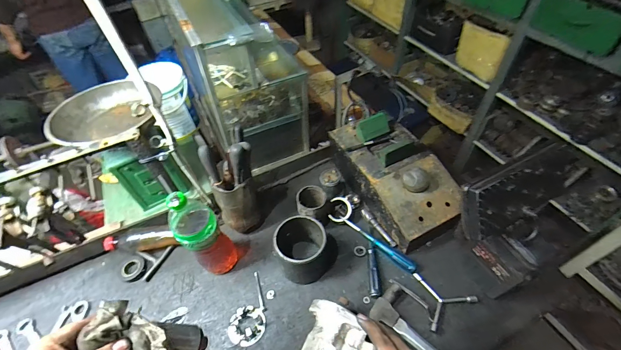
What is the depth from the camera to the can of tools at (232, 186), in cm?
67.9
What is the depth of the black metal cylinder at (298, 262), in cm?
66.4
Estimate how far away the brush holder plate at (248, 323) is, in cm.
61.4
